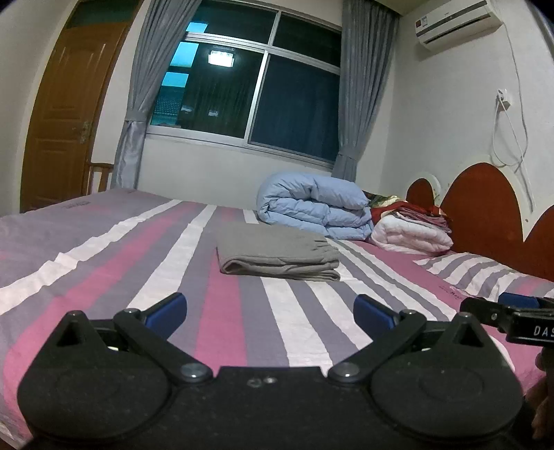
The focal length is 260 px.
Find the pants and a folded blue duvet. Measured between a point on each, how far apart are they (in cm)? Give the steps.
Pants: at (277, 254), depth ≈ 54.1 cm
Folded blue duvet: at (315, 211), depth ≈ 111.8 cm
Gap across the image ≈ 23.0 cm
Depth gap = 111.8 − 54.1 = 57.7 cm
Distance = √(gap across the image² + depth gap²) = √(23.0² + 57.7²) = 62.1 cm
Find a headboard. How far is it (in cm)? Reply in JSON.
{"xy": [485, 207], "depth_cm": 98.5}
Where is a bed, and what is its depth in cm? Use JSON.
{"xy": [103, 249], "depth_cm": 45.5}
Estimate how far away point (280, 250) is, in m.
0.569
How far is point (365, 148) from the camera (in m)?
2.061
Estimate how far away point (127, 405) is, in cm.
4.1
